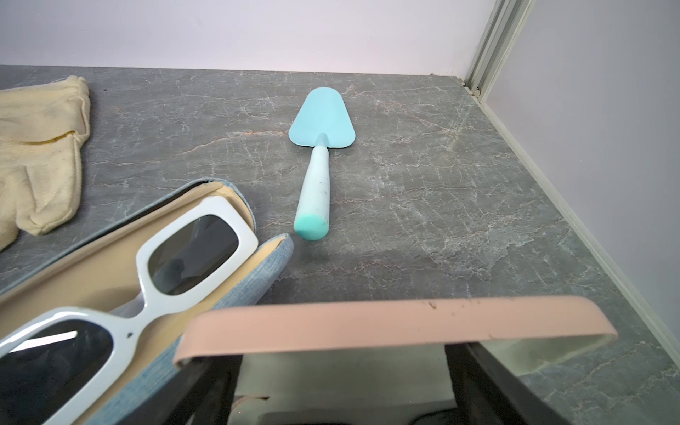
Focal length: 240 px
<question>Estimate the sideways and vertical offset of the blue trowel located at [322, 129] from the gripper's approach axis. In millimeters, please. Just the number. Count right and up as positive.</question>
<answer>(-23, 41)</answer>
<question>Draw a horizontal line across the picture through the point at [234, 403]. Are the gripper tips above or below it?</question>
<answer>above</answer>
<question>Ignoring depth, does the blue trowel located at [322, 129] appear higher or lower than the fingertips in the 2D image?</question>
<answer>higher</answer>
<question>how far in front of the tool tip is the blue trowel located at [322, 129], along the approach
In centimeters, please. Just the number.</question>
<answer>21.8</answer>
